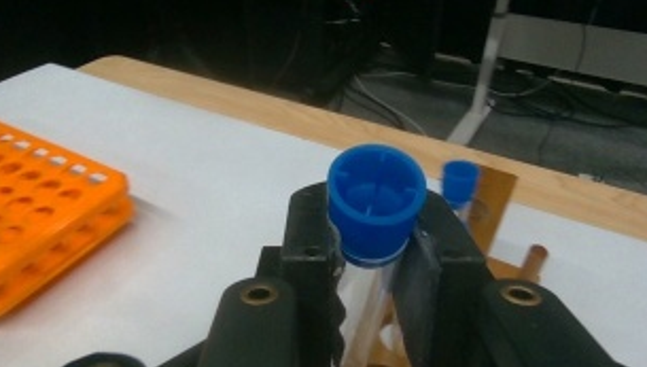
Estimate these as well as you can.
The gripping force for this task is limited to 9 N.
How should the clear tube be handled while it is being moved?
Gently, and kept upright.

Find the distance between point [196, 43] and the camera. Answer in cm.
Depth: 164.8 cm.

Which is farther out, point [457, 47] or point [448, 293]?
Point [457, 47], it's more distant.

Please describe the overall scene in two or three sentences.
A black gripper holds a clear tube with a blue cap above a table with a white surface and a wooden edge. An orange rack with round holes stands on the left, and another blue cap is visible behind the gripper on the right. The background is dark, with cables and a pale metal stand on the floor.

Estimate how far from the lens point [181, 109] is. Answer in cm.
It's roughly 51.6 cm from the lens.

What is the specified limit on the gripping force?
9 N.

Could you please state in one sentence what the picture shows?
The picture shows a black gripper grasping a blue-capped clear tube over a white tabletop, with an orange rack to the left.

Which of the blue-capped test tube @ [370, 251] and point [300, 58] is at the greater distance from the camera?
Point [300, 58] lies farther out.

